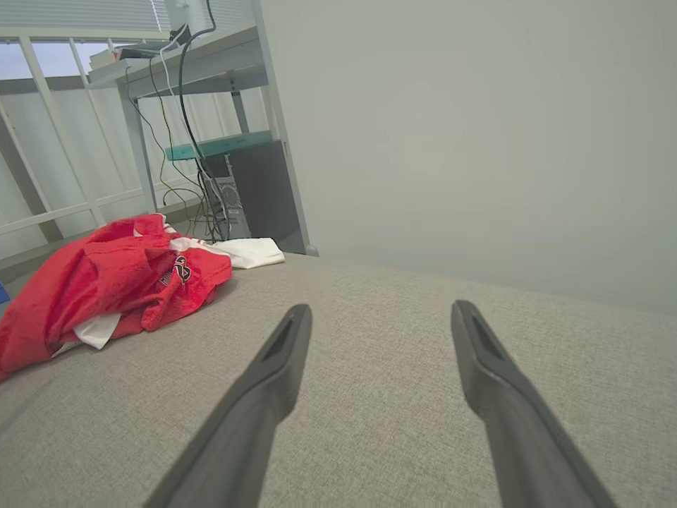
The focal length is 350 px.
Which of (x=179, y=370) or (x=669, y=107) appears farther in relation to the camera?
(x=669, y=107)

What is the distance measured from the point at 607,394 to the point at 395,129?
1.828 ft

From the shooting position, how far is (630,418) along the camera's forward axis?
17.2cm

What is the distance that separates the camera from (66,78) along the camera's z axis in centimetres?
203.0

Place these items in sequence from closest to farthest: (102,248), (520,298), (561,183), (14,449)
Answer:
(14,449) < (520,298) < (102,248) < (561,183)

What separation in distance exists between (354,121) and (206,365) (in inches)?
21.80

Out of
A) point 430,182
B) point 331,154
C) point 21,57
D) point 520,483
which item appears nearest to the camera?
point 520,483

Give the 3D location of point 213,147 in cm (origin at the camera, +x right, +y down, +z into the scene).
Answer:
(-44.8, -38.0, 134.8)

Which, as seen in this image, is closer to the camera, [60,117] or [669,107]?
[669,107]

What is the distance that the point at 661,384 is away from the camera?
0.624ft

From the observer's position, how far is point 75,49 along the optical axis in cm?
203.3

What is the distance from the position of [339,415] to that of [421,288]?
0.193 m

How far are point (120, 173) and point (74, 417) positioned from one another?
7.872ft

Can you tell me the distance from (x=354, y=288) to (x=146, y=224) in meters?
0.278

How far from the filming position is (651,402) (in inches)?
7.01

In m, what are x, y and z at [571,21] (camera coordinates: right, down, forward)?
(0.299, -0.301, 0.435)

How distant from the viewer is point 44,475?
0.223 meters

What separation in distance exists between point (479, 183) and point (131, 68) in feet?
3.798

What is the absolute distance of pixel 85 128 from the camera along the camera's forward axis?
2.129 m

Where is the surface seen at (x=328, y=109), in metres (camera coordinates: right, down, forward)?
(-0.019, -0.288, 0.728)

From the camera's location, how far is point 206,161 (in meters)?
1.444

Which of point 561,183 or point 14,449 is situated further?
point 561,183

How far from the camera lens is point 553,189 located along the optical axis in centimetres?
51.3
